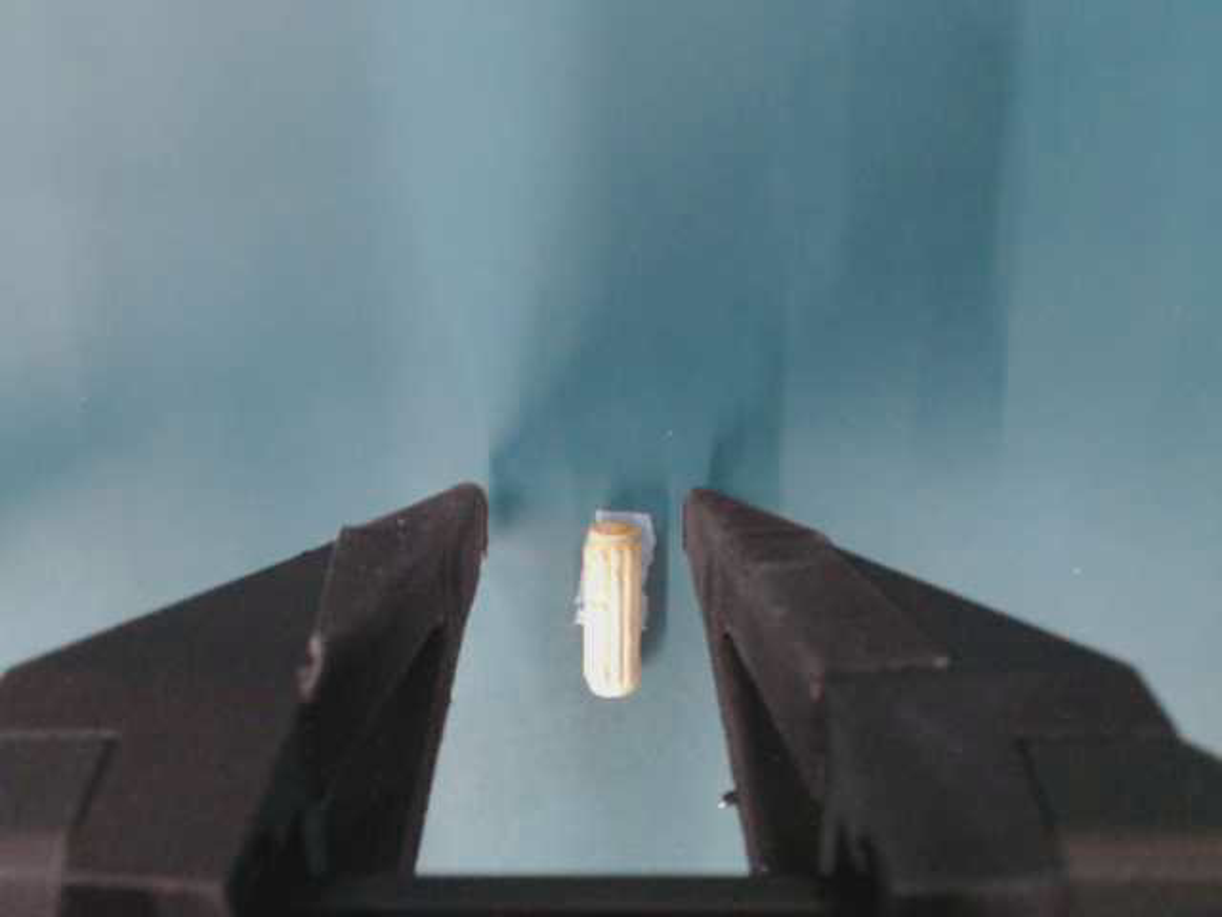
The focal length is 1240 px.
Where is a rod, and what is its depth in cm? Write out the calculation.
Location: (611, 608)
Endpoints: (611, 522), (611, 696)
Size in the image = 696 - 522 = 174 px
Physical size ≈ 2.6 cm
Depth = focal length × physical size / size in the image = 1240 × 2.6 / 174 = 18.5 cm
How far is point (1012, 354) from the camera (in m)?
0.17
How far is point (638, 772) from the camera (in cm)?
19.4
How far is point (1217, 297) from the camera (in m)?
0.16
